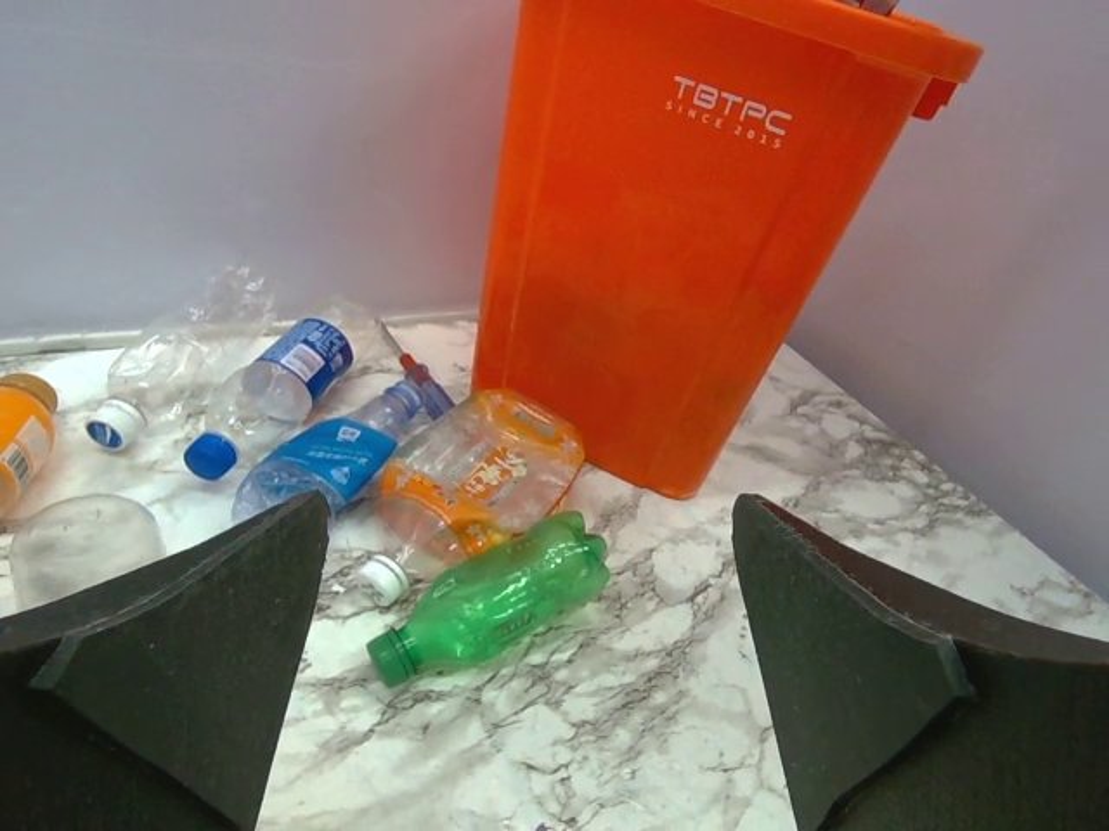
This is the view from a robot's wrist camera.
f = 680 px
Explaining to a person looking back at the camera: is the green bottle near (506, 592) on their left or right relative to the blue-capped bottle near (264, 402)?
left
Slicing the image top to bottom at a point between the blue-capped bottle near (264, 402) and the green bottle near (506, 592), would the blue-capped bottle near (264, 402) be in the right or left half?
left
